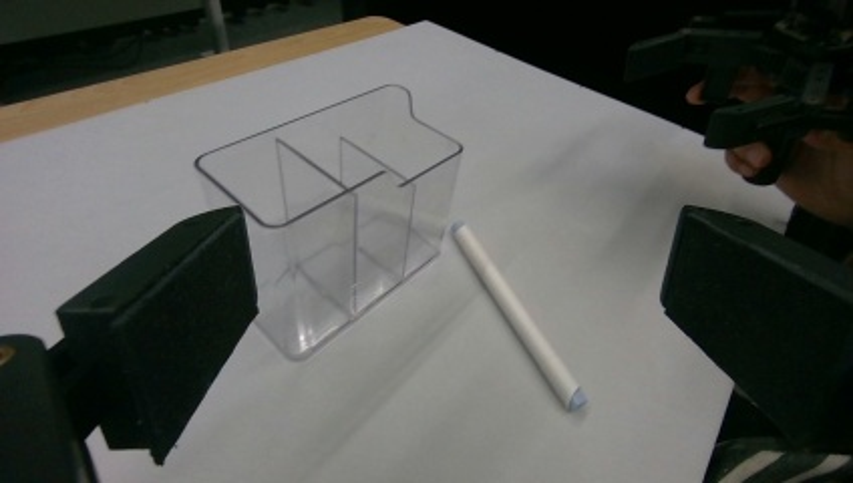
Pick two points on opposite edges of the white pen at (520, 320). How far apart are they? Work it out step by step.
Real span ≈ 14.1 cm
Edges: (457, 224), (578, 407)
Apparent span = √((578 - 457)² + (407 - 224)²) = 219 px
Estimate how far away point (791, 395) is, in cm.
6.7
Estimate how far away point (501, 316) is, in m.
0.27
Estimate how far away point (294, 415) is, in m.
0.22
